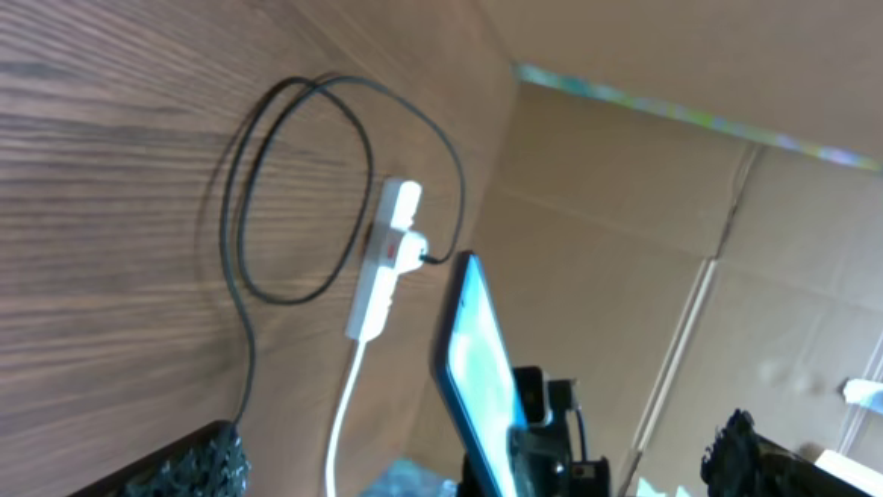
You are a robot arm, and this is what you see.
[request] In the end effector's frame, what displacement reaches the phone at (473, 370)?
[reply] 0.005 metres left; 0.053 metres down; 0.094 metres forward
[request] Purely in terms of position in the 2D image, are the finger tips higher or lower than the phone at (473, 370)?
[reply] lower
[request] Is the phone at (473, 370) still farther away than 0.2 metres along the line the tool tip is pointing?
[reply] no
